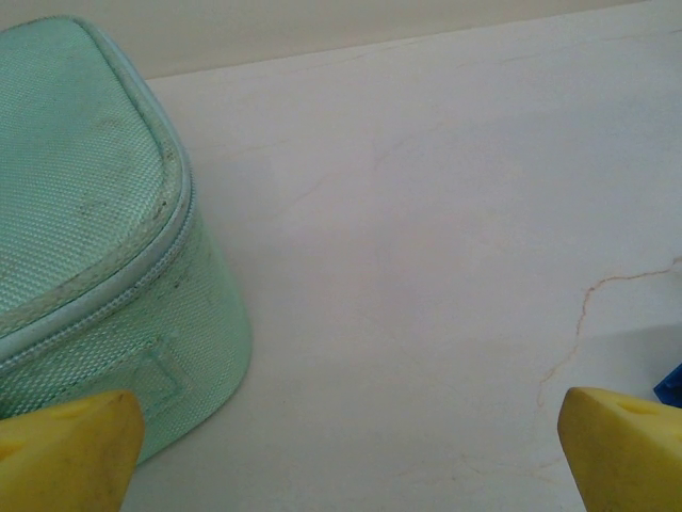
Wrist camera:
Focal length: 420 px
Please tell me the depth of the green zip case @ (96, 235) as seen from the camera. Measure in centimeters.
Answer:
Approximately 11.0 cm.
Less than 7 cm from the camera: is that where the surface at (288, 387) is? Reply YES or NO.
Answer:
NO.
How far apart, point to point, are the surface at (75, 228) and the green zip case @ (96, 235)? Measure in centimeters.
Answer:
Approximately 0.9 cm.
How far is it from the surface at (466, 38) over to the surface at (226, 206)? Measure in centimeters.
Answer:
Approximately 26.6 cm.
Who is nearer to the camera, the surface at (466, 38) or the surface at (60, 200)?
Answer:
The surface at (60, 200).
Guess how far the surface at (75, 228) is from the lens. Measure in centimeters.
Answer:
Approximately 11.4 cm.
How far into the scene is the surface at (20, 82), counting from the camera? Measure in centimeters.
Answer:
Approximately 17.5 cm.
